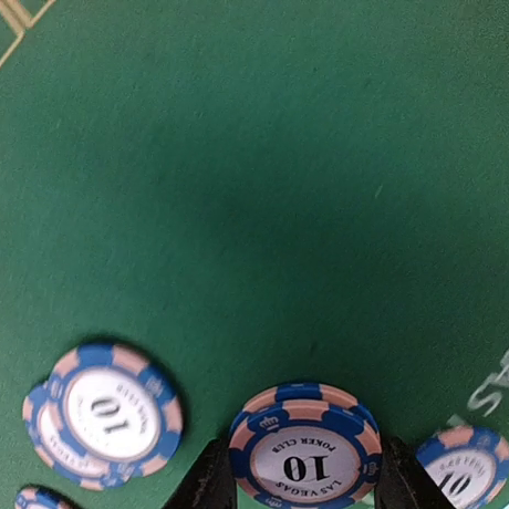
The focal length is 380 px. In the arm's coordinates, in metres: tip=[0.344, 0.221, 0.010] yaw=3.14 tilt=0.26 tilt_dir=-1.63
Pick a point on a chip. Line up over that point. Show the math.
Chip: at (305, 456)
Spot straight below the gripper: (306, 456)
Offset right in the image ≈ -0.001 m
Offset up in the image ≈ 0.007 m
Image right, in the arm's axes = (cos(yaw), sin(yaw)) = (cos(3.14), sin(3.14)) = (-1.000, 0.002)
Image up, in the arm's axes = (-sin(yaw), cos(yaw)) = (-0.002, -1.000)
Move = offset right · image right + offset up · image up = -0.001 · (-1.000, 0.002) + 0.007 · (-0.002, -1.000) = (0.001, -0.007) m
Target = tip + move = (0.344, 0.221) + (0.001, -0.007) = (0.345, 0.214) m
Distance to move = √(0.001² + (-0.007)²) = 0.007 m
Already lined up (within 0.02 m)? 0.007 < 0.02, so yes
